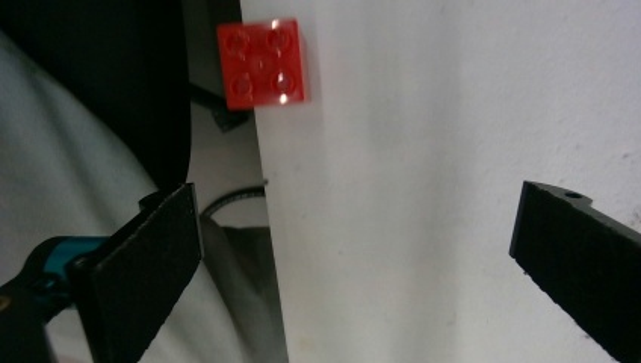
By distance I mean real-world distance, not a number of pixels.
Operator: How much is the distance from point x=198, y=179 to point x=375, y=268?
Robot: ~55.1 centimetres
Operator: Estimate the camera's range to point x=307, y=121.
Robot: ~17.0 centimetres
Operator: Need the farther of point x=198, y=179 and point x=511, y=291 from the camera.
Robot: point x=198, y=179
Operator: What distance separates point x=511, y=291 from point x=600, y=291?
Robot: ~14.7 centimetres
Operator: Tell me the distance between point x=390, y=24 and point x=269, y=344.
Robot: ~27.2 centimetres
